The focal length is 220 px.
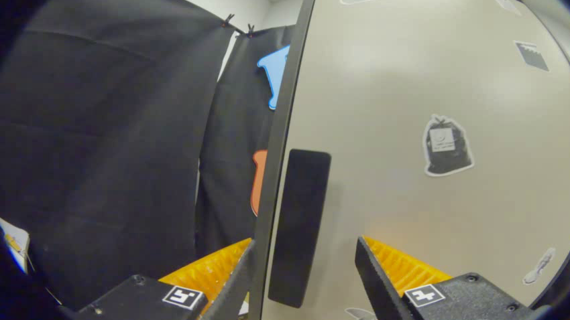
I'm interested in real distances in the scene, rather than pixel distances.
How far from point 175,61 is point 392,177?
2.596 feet

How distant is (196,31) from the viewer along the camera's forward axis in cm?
64.4

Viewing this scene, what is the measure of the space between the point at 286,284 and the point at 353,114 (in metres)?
0.173

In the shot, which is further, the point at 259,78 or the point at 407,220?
the point at 259,78

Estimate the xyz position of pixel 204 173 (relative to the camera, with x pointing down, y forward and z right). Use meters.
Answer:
(0.063, 0.821, -0.325)

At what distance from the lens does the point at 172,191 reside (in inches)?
28.00

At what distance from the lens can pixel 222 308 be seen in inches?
2.89

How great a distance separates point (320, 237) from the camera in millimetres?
176

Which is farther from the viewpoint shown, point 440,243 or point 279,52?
point 279,52

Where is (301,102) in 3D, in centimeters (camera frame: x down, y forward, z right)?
(-6.3, 20.1, 1.5)

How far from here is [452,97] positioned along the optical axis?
133 millimetres

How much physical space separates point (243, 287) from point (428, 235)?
0.142 metres

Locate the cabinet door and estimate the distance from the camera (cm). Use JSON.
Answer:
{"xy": [441, 180], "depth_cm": 13.4}

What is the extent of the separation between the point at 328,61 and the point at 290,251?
0.200 metres

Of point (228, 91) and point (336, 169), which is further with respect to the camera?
point (228, 91)

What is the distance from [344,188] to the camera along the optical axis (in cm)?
17.2

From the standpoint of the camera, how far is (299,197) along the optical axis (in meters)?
0.153

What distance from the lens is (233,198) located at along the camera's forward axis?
2.498 ft
